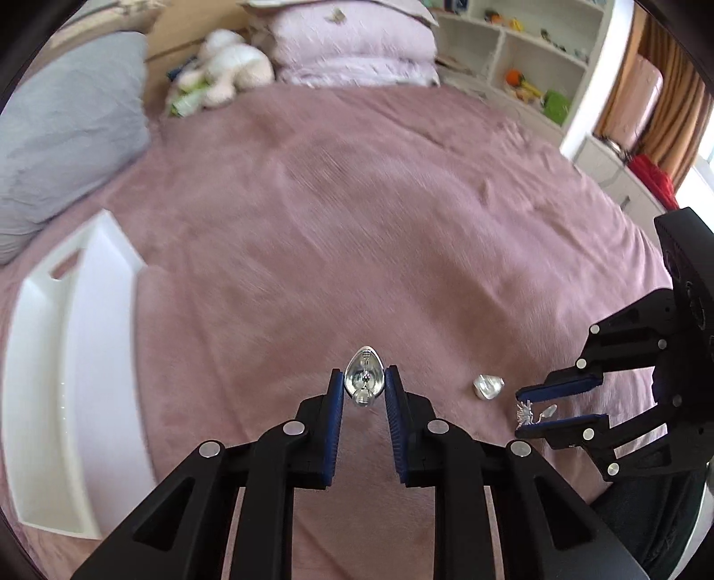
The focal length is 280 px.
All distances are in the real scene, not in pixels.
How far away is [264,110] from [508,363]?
21.83 inches

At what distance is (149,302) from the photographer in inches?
8.97

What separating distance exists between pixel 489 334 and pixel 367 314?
105mm

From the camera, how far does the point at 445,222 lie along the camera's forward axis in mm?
263

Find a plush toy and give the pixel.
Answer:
(222, 75)

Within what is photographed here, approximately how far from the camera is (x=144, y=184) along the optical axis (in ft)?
1.092

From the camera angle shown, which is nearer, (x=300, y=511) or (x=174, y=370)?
(x=300, y=511)

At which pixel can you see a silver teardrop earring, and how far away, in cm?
(365, 379), 12.3 cm

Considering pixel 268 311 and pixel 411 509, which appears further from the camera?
pixel 268 311

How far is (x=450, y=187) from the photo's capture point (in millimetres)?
316

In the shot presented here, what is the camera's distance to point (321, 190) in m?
0.294

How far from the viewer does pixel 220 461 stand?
2.37 inches

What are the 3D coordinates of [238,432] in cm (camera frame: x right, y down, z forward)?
(-9.2, 9.4, 17.9)

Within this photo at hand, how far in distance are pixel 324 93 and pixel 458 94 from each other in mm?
520

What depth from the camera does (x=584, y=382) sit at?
11.9cm

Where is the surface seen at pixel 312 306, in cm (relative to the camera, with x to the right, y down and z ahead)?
(-3.9, -0.2, 22.2)

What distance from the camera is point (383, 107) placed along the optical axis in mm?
551

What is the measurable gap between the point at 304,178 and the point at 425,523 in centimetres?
37.0

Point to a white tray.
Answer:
(75,379)

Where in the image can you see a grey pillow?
(67, 120)

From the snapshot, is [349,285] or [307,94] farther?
[307,94]
